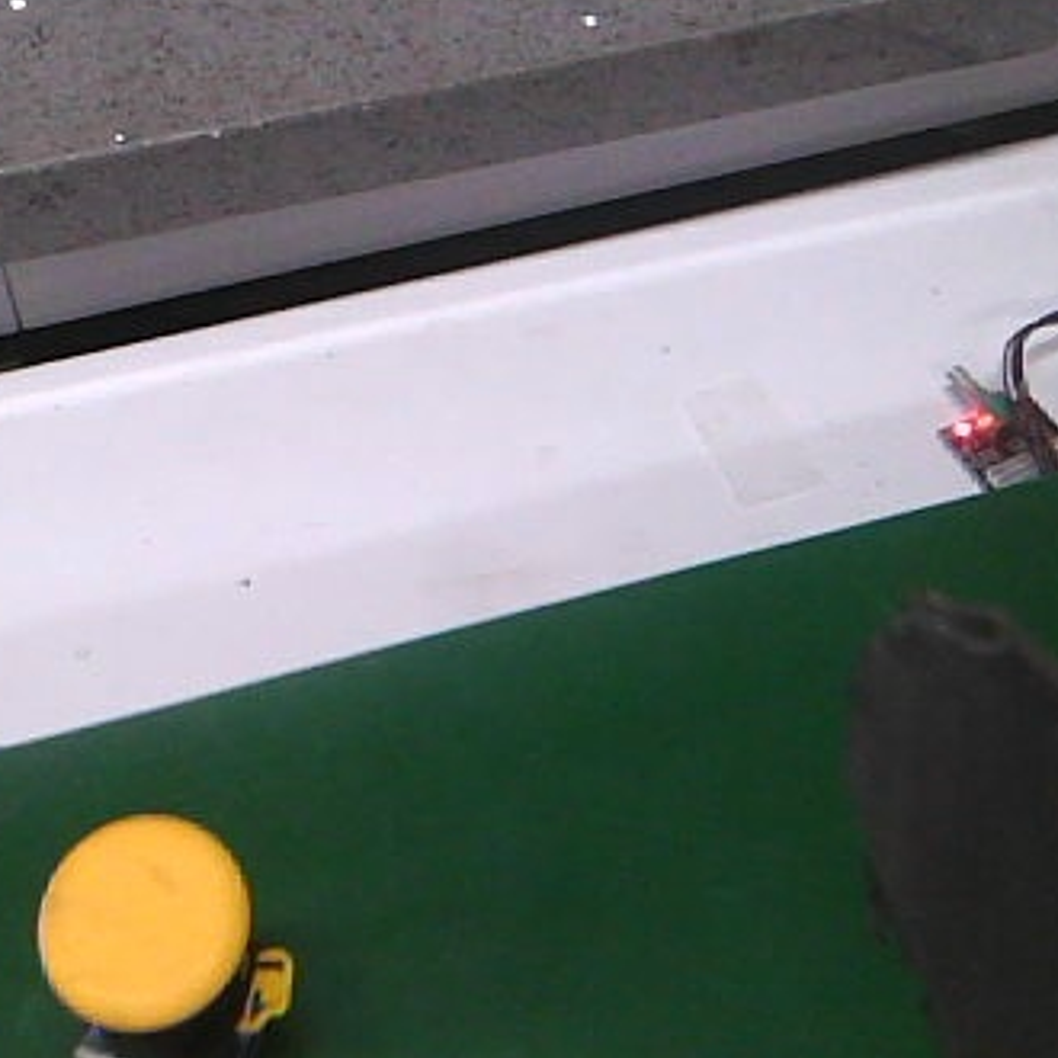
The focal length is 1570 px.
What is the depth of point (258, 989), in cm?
33.1
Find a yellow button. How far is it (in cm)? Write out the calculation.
Position in the image: (142, 908)
Edges: (72, 851), (217, 996)
Span in the image = sqrt((217 - 72)**2 + (996 - 851)**2) = 205 px
True span ~ 3.7 cm
Distance from the camera = focal length * true span / span in the image = 1570 * 3.7 / 205 = 28.3 cm
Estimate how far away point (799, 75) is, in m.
0.53
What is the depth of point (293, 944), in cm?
35.0
